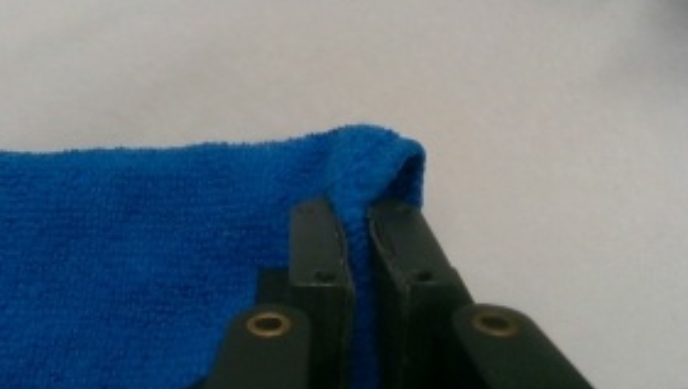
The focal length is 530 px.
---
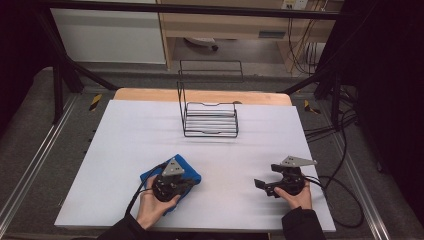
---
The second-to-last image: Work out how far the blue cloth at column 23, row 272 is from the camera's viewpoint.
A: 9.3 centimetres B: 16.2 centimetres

A

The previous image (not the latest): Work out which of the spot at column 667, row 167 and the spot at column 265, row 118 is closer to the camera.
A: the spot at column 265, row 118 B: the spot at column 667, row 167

A

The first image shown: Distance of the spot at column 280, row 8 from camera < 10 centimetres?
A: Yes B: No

B

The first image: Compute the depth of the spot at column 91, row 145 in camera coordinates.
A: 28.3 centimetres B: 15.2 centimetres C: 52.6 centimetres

B

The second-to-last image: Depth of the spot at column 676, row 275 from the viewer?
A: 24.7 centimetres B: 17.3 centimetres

B

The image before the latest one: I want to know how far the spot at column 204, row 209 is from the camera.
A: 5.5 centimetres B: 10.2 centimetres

B

